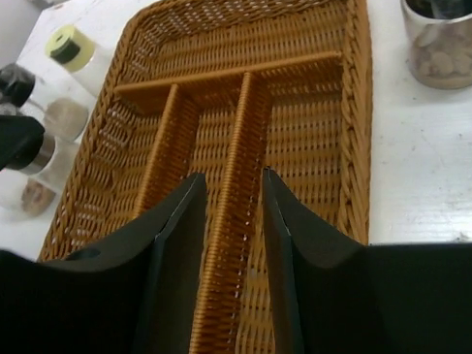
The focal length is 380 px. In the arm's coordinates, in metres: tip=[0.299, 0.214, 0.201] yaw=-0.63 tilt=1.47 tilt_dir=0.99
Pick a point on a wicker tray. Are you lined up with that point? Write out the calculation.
Wicker tray: at (240, 74)
Where the gripper would land if it went straight down: (353, 273)
Offset right in the picture ~ -0.057 m
Offset up in the picture ~ 0.170 m
Picture right, in the arm's axes = (cos(yaw), sin(yaw)) = (cos(-0.63), sin(-0.63)) = (0.808, -0.589)
Picture up, in the arm's axes = (-sin(yaw), cos(yaw)) = (0.589, 0.808)
Move = offset right * picture right + offset up * picture up = -0.057 * (0.808, -0.589) + 0.170 * (0.589, 0.808) = (0.054, 0.171) m
Goal = tip + move = (0.299, 0.214) + (0.054, 0.171) = (0.353, 0.385) m
Length of the move = sqrt(0.054**2 + 0.171**2) = 0.179 m
Lined up (within 0.02 m)? 0.179 >= 0.02, so no
